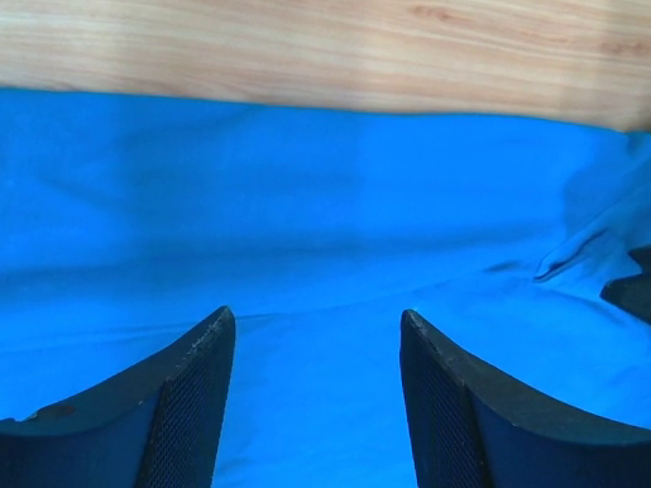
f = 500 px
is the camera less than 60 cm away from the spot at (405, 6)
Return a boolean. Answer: true
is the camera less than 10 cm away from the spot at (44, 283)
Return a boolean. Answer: false
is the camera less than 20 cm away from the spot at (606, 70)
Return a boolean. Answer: false
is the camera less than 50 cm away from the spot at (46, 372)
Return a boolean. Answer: true
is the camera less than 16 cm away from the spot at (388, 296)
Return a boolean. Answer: false
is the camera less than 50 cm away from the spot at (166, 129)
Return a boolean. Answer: true
